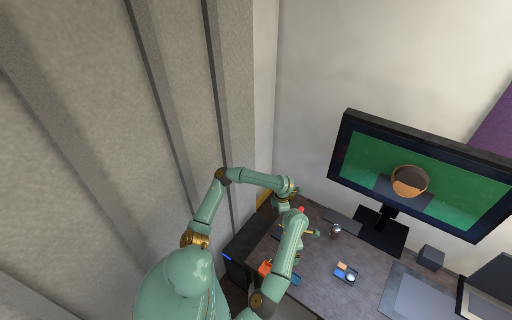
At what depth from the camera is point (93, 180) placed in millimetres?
846

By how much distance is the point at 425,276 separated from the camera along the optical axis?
155.1cm

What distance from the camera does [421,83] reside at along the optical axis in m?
1.536

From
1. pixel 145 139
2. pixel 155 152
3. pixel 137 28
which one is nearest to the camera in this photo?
pixel 137 28

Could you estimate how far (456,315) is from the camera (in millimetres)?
1394

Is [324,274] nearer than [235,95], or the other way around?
[235,95]

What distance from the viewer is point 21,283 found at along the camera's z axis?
786mm

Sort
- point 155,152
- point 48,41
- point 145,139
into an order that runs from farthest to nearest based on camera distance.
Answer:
point 155,152, point 145,139, point 48,41

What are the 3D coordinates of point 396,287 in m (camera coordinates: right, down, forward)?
(0.834, 0.757, 1.506)

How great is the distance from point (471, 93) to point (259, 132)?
1.469 meters

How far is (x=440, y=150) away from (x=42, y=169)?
5.076 feet

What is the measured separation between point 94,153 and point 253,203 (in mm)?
1488

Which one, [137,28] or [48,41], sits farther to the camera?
[137,28]

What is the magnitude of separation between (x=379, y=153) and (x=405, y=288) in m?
0.833

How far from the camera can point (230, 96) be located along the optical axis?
4.343 feet

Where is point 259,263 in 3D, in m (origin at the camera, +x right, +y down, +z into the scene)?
(0.022, 0.665, 1.629)

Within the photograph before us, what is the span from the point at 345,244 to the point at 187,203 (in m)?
1.087

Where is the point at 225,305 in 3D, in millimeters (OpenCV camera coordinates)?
(-135, 644, 1123)

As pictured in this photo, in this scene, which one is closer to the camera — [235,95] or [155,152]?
[155,152]

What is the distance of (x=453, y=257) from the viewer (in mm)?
2118

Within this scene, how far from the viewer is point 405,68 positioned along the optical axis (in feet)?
5.056

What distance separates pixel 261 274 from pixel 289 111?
4.476ft

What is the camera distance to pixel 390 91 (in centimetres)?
166.7
